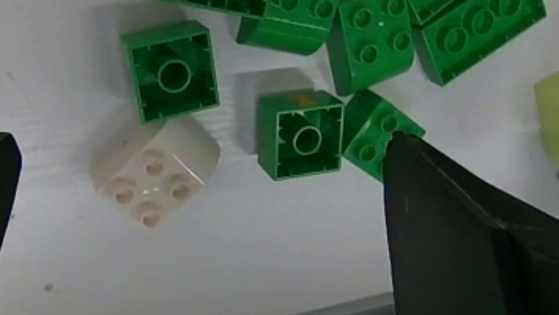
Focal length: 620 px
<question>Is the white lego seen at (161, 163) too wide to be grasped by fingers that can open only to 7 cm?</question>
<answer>No.</answer>
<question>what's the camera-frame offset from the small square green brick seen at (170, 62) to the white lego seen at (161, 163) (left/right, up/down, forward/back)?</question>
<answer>Left 0.4 cm; down 3.9 cm; forward 1.3 cm.</answer>
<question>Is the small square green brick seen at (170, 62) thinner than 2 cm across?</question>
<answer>No.</answer>
